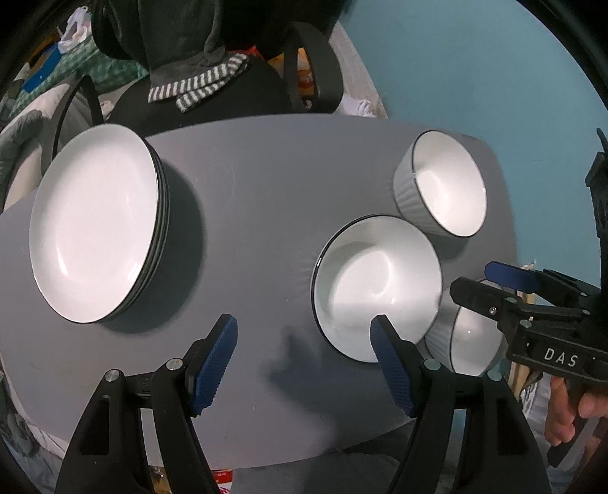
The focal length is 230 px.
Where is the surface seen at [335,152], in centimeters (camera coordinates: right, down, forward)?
(3.5, -11.1, 23.0)

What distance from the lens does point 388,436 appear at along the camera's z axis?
23.0 centimetres

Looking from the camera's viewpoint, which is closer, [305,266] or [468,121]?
[305,266]

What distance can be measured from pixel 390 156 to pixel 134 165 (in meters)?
0.27

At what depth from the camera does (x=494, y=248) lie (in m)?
0.28

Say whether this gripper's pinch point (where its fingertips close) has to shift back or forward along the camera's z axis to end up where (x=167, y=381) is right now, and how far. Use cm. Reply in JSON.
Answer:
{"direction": "back", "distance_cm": 6.9}

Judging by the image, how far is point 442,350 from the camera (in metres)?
0.19

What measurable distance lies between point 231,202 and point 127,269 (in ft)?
0.39

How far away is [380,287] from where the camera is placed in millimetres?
223

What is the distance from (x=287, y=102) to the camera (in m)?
0.45

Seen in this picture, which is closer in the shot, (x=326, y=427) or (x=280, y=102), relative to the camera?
(x=326, y=427)

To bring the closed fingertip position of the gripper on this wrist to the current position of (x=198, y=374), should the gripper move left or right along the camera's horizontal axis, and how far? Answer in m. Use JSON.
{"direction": "left", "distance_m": 0.036}

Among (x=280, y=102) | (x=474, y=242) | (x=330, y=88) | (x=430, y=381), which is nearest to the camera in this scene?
(x=430, y=381)

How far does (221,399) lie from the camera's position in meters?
0.20

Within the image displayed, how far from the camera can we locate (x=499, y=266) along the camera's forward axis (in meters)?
0.15

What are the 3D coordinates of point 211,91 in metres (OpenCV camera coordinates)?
(-0.210, -0.380, 0.406)

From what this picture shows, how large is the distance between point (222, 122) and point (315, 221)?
14.5cm

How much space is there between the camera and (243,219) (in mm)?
208

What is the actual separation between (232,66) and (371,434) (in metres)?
0.74

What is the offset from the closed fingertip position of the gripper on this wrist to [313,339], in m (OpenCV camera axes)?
(0.010, 0.045, 0.087)

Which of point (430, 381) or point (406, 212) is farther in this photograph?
point (406, 212)

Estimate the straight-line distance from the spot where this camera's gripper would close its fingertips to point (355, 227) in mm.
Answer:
82

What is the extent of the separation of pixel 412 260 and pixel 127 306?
246 millimetres

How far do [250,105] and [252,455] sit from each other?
626 mm

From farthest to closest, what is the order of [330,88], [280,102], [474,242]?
[280,102] → [330,88] → [474,242]

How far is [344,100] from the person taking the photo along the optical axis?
58.4 cm

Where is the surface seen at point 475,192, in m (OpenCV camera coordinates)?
(0.194, -0.073, 0.203)
